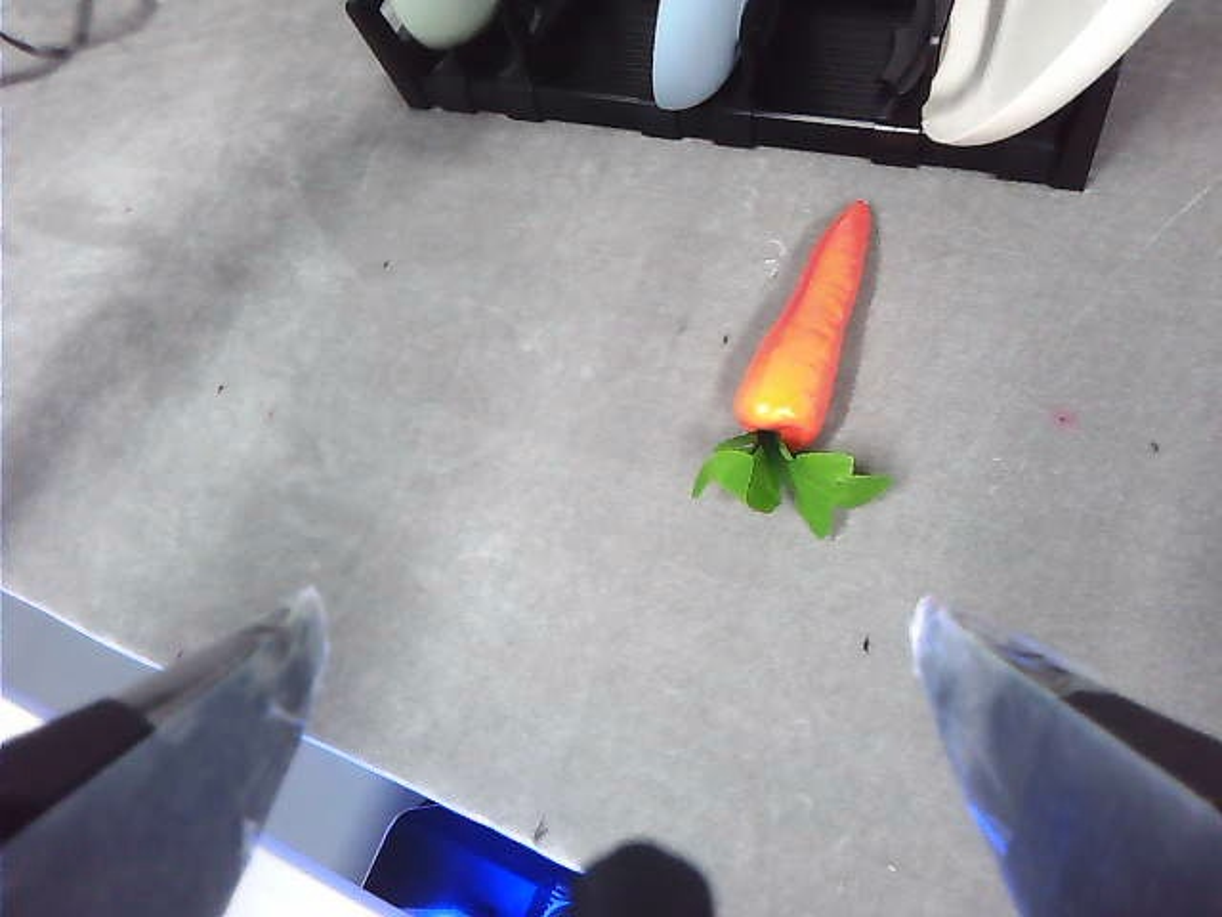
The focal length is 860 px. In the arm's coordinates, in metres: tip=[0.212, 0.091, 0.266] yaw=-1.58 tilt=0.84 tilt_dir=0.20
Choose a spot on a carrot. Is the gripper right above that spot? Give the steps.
Carrot: at (783, 400)
Spot straight below the gripper: (755, 777)
Error right in the image ≈ 0.024 m
Error up in the image ≈ 0.153 m
Image right, in the arm's axes = (cos(yaw), sin(yaw)) = (cos(-1.58), sin(-1.58)) = (-0.009, -1.000)
Image up, in the arm's axes = (-sin(yaw), cos(yaw)) = (1.000, -0.009)
Move = error right × image right + error up × image up = 0.024 × (-0.009, -1.000) + 0.153 × (1.000, -0.009) = (0.153, -0.025) m
New position = tip + move = (0.212, 0.091) + (0.153, -0.025) = (0.365, 0.066) m
Length of the move = √(0.153² + (-0.025)²) = 0.155 m
Lined up (within 0.02 m)? 0.155 ≥ 0.02, so no
